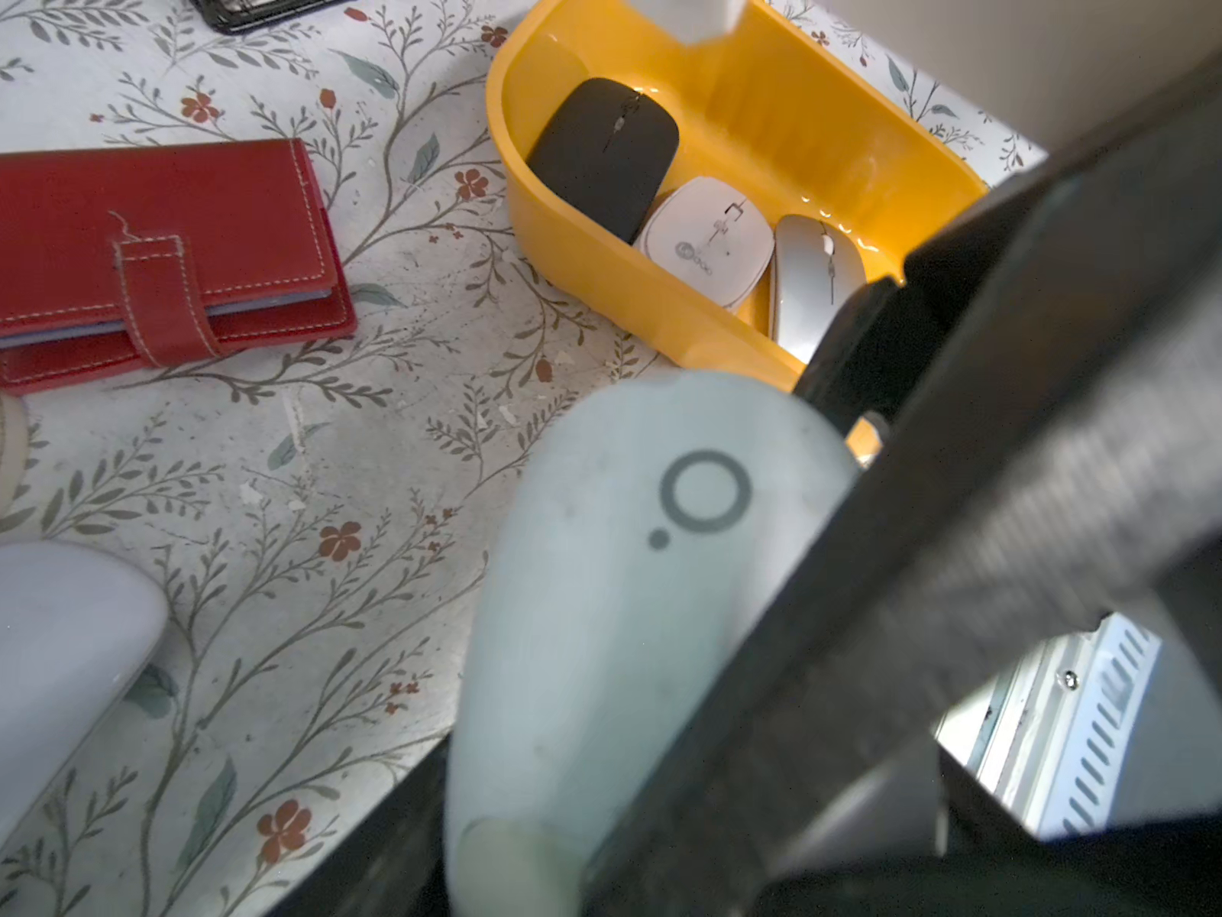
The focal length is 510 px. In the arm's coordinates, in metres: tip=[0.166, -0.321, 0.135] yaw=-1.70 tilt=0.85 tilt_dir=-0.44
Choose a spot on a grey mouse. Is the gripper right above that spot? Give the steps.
Grey mouse: at (814, 259)
Spot straight below the gripper: (581, 692)
Error right in the picture ≈ 0.105 m
Error up in the picture ≈ 0.193 m
Picture right, in the arm's axes = (cos(yaw), sin(yaw)) = (cos(-1.70), sin(-1.70)) = (-0.129, -0.992)
Picture up, in the arm's axes = (-sin(yaw), cos(yaw)) = (0.992, -0.129)
Move = error right × picture right + error up × picture up = 0.105 × (-0.129, -0.992) + 0.193 × (0.992, -0.129) = (0.178, -0.129) m
Goal = tip + move = (0.166, -0.321) + (0.178, -0.129) = (0.344, -0.450) m
Length of the move = √(0.178² + (-0.129)²) = 0.220 m
Lined up (within 0.02 m)? 0.220 ≥ 0.02, so no
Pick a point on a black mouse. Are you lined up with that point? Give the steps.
Black mouse: at (606, 147)
Spot straight below the gripper: (581, 692)
Error right in the picture ≈ -0.006 m (as if seen from straight overhead; perspective puts the point's pixel right of the landing spot)
Error up in the picture ≈ 0.225 m
Picture right, in the arm's axes = (cos(yaw), sin(yaw)) = (cos(-1.70), sin(-1.70)) = (-0.129, -0.992)
Picture up, in the arm's axes = (-sin(yaw), cos(yaw)) = (0.992, -0.129)
Move = error right × picture right + error up × picture up = -0.006 × (-0.129, -0.992) + 0.225 × (0.992, -0.129) = (0.224, -0.023) m
Goal = tip + move = (0.166, -0.321) + (0.224, -0.023) = (0.390, -0.344) m
Length of the move = √(0.224² + (-0.023)²) = 0.225 m
Lined up (within 0.02 m)? 0.225 ≥ 0.02, so no
